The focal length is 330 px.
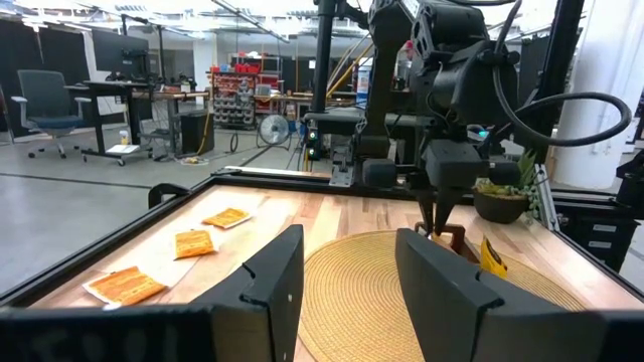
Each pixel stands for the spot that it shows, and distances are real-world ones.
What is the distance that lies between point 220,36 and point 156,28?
90.3cm

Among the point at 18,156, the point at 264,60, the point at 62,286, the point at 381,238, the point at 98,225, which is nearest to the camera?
the point at 62,286

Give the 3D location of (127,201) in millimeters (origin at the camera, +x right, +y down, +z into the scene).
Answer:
(-1585, 139, 2597)

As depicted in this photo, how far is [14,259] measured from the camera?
1808mm

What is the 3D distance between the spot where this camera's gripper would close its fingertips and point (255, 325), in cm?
6.1

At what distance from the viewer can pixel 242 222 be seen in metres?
0.598

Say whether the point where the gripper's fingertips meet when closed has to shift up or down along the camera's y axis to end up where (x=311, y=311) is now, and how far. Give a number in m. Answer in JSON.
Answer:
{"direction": "down", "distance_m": 0.130}

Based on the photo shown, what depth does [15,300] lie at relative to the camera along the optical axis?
36.4cm

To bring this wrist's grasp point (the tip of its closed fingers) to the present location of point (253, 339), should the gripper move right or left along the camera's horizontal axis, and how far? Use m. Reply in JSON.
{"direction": "left", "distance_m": 0.021}

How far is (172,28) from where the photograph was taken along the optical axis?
4.702 meters

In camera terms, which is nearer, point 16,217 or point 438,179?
point 438,179

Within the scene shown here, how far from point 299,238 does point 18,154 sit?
195.64 inches

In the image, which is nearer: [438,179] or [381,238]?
[438,179]

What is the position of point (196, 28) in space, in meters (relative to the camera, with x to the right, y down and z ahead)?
(-1.864, -2.268, 4.708)

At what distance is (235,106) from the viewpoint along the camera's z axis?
4.704 meters

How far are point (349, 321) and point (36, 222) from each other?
272.3cm

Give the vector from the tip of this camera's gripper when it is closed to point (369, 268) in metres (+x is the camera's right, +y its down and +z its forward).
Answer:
(0.055, 0.104, 0.363)

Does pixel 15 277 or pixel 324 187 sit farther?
pixel 15 277

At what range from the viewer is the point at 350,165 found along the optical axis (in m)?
0.801

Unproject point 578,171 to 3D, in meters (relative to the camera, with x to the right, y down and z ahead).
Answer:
(2.679, -0.136, 3.407)

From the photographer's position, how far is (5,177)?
2.960 meters

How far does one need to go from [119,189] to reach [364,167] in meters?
3.022

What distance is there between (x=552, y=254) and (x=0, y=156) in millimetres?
5014

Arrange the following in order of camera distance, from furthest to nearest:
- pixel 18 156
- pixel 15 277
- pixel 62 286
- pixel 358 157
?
pixel 18 156
pixel 15 277
pixel 358 157
pixel 62 286

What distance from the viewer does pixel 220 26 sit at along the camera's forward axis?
15.423ft

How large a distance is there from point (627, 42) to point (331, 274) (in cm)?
406.7

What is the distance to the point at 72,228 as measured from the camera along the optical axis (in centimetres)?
215.6
